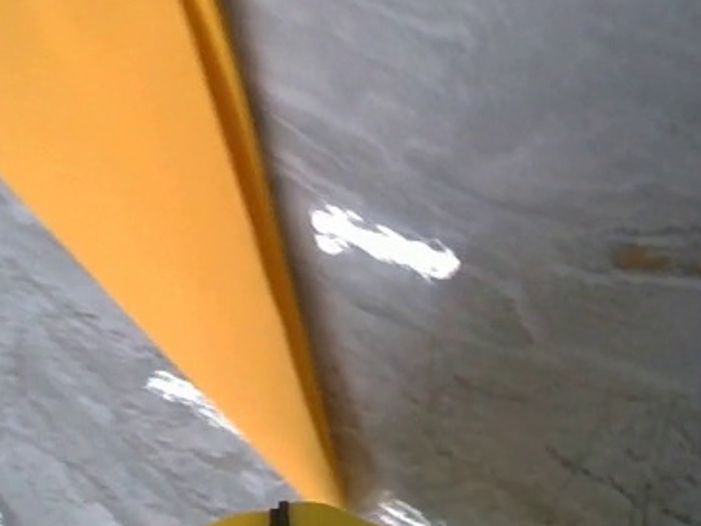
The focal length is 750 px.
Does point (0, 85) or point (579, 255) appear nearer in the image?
point (579, 255)

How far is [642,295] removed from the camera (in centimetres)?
7.5

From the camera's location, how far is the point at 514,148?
76 millimetres

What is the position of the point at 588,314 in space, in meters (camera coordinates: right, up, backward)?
(0.024, -0.005, -0.078)

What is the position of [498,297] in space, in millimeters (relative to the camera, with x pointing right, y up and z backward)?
(16, -4, -83)

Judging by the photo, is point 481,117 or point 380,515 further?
point 380,515

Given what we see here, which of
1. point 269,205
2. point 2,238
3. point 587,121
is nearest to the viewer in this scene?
point 587,121

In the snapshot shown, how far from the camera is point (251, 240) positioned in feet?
0.305

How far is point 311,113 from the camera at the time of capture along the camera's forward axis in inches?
3.42

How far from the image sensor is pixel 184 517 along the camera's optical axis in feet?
0.431

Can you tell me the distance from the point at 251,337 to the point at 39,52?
5.0 centimetres

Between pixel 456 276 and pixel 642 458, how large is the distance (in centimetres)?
2.7

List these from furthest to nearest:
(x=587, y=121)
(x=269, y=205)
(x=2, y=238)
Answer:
(x=2, y=238) → (x=269, y=205) → (x=587, y=121)

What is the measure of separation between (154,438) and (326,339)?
48 millimetres

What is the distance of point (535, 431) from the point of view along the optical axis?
87mm

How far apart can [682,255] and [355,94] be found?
3.7 cm

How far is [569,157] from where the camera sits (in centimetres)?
7.4

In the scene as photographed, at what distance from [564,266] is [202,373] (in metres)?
0.056

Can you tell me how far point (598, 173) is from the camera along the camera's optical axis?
0.073m

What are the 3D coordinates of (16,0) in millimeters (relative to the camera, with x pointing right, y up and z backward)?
(-46, 36, -99)

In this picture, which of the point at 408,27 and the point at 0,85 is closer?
the point at 408,27

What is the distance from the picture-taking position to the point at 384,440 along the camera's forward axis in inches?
3.90
